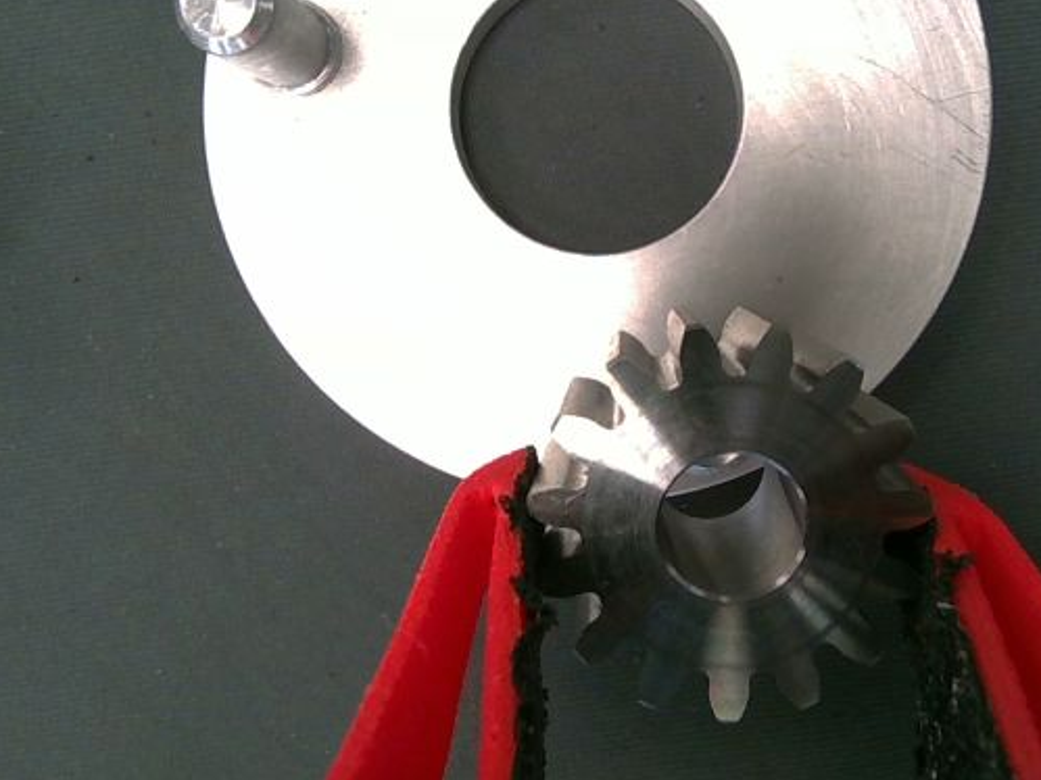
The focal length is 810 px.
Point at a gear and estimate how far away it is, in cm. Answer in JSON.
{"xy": [720, 534], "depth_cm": 8.8}
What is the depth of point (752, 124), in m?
0.138
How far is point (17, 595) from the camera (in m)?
0.146
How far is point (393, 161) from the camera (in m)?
0.138
